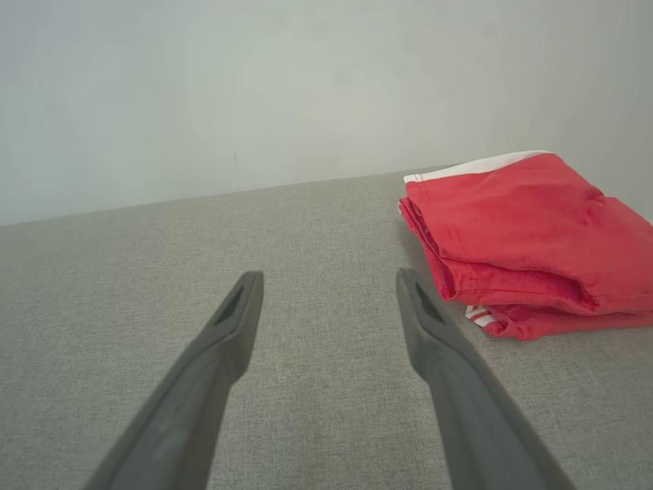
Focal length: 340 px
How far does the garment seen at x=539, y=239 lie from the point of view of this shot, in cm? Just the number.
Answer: 23.1
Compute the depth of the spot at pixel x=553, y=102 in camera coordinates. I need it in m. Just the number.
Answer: 0.589
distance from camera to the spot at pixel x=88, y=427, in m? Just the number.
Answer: 0.205
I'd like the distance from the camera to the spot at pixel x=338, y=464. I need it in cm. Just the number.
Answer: 17.4
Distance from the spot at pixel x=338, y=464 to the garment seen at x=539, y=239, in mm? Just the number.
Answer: 200
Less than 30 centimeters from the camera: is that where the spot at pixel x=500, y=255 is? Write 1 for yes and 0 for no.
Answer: 1
